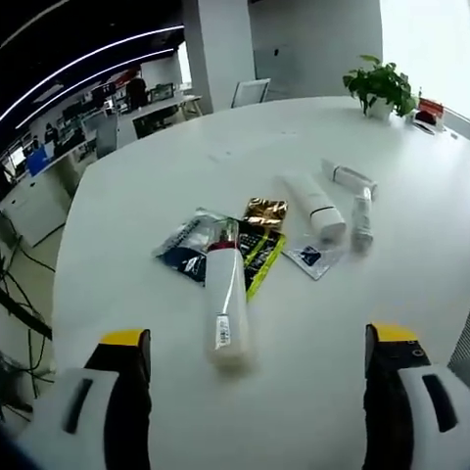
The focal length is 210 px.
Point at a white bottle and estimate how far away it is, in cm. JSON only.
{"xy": [226, 340], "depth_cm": 15.8}
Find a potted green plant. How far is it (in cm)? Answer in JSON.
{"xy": [381, 90], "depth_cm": 63.3}
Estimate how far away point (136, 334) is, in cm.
8.7
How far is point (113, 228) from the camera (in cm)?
34.0
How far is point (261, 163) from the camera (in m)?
0.45
